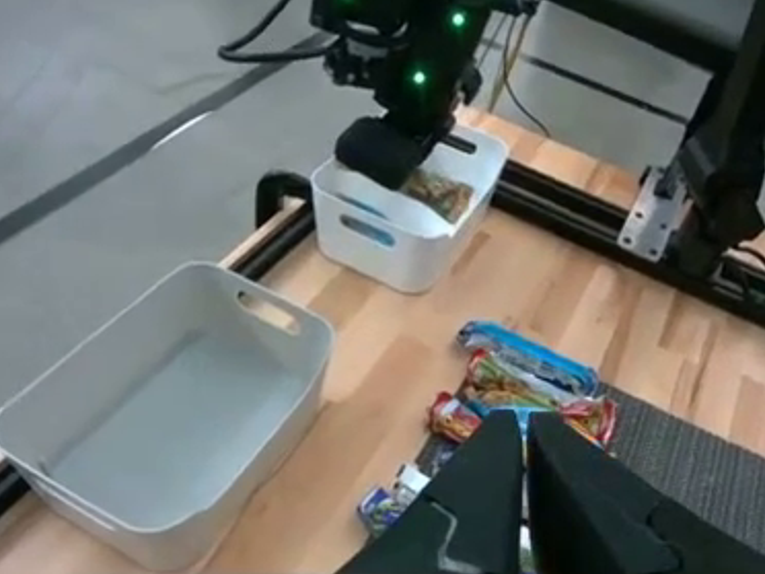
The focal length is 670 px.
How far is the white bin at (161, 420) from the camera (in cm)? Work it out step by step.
Physical span ≈ 15.4 cm
Edges: (92, 336), (266, 477)
Span in pixels = √((266 − 92)² + (477 − 336)²) = 224 px
Depth = focal length × physical span ÷ span in pixels = 670 × 15.4 ÷ 224 = 46.1 cm
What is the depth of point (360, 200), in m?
0.67
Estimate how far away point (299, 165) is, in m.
2.11
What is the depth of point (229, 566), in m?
0.44
